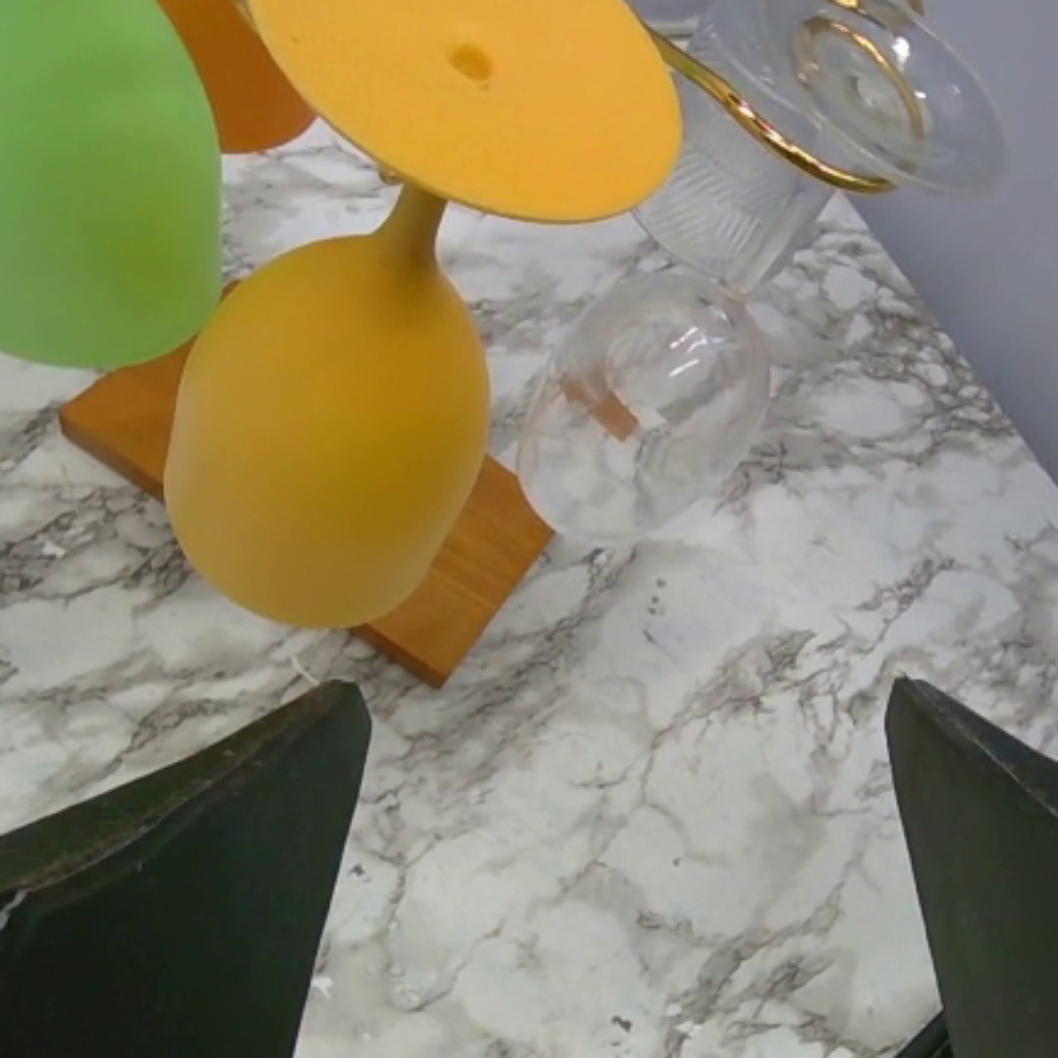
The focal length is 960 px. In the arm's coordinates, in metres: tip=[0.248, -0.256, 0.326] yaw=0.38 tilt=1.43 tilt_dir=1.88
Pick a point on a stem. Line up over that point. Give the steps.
Stem: at (409, 228)
Going straight down, the gripper lands at: (344, 984)
Gap right in the image ≈ -0.046 m, ignoring height (the point only appears right of the landing spot because of the viewpoint)
Gap up in the image ≈ 0.098 m
Image right, in the arm's axes = (cos(yaw), sin(yaw)) = (cos(0.38), sin(0.38)) = (0.929, 0.371)
Image up, in the arm's axes = (-sin(yaw), cos(yaw)) = (-0.371, 0.929)
Move = gap right · image right + gap up · image up = -0.046 · (0.929, 0.371) + 0.098 · (-0.371, 0.929) = (-0.079, 0.074) m
New position = tip + move = (0.248, -0.256) + (-0.079, 0.074) = (0.169, -0.182) m
Length of the move = √((-0.079)² + 0.074²) = 0.108 m
Lined up before the move (within 0.02 m)? 0.108 ≥ 0.02, so no
